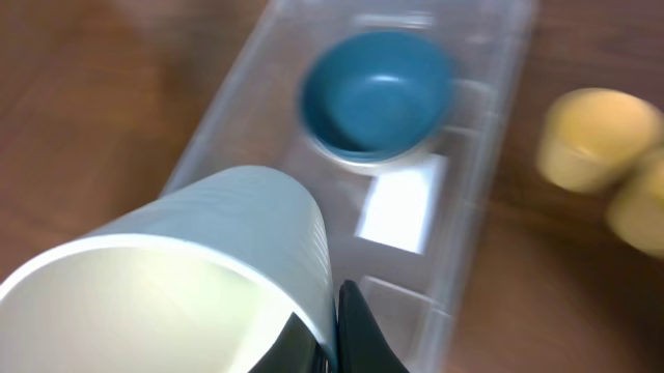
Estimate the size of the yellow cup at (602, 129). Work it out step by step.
Actual size ≈ 9.8 cm
Edge pixels: (589, 191), (611, 91)
Size in pixels = √((611 - 589)² + (191 - 91)²) = 102 px
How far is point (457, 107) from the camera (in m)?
0.432
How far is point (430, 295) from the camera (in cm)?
35.0
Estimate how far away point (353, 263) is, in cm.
38.5
